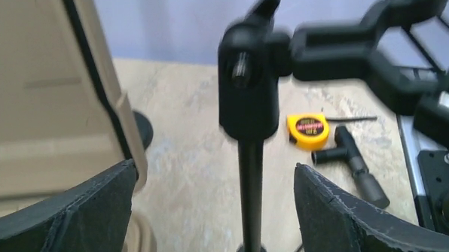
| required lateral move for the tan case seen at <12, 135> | left |
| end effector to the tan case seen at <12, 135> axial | 56 mm |
